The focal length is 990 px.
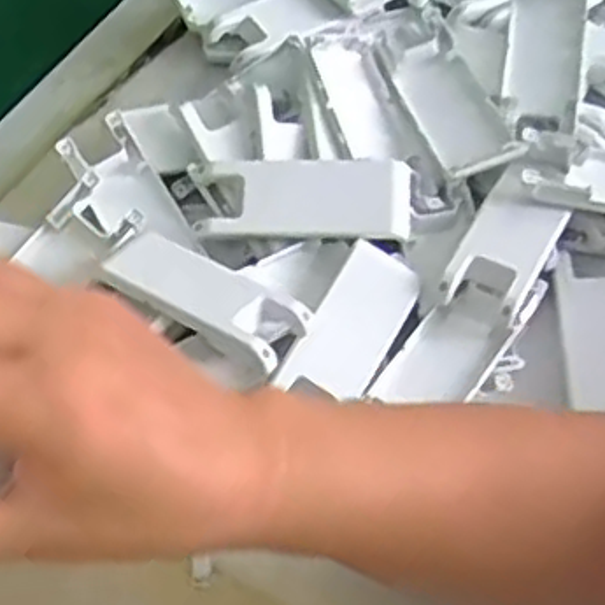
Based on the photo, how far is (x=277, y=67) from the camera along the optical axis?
1.838ft

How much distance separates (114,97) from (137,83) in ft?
0.054

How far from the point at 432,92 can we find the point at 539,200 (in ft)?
0.270

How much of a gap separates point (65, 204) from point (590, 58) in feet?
0.925

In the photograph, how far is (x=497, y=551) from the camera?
0.363 m

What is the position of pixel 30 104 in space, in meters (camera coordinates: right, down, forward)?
(-0.164, -0.119, 0.589)

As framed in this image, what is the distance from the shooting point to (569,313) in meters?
0.512

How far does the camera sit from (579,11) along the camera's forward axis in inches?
22.19

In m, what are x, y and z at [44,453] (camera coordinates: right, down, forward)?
(-0.068, 0.040, 0.253)

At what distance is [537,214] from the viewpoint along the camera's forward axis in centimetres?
49.8

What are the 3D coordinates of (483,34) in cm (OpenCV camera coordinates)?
(9.6, -14.6, 57.8)

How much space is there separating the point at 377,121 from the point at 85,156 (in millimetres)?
155

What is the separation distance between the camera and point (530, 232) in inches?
19.62

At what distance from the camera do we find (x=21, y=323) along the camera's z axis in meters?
0.260

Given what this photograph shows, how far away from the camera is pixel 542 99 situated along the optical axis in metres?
0.539

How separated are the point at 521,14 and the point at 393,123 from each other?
100 mm

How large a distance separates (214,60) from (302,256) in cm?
17.2

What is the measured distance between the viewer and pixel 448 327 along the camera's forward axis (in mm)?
483
